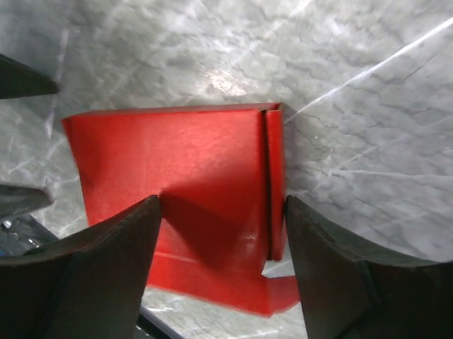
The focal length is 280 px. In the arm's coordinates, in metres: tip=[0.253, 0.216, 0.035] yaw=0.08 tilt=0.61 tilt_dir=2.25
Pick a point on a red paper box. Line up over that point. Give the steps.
Red paper box: at (211, 160)
Where the gripper would land: (221, 202)
Error right in the image: about -0.001 m
Error up in the image: about 0.027 m
Image right, in the arm's axes = (cos(yaw), sin(yaw)) = (cos(0.08), sin(0.08)) = (0.997, 0.080)
Image up, in the arm's axes = (-sin(yaw), cos(yaw)) = (-0.080, 0.997)
Move = error right * image right + error up * image up = -0.001 * (0.997, 0.080) + 0.027 * (-0.080, 0.997) = (-0.003, 0.027) m
New position = tip + move = (0.253, 0.216) + (-0.003, 0.027) = (0.250, 0.243) m
Length of the move = sqrt((-0.003)^2 + 0.027^2) = 0.027 m
Lined up to begin with (within 0.02 m)? 0.027 >= 0.02, so no
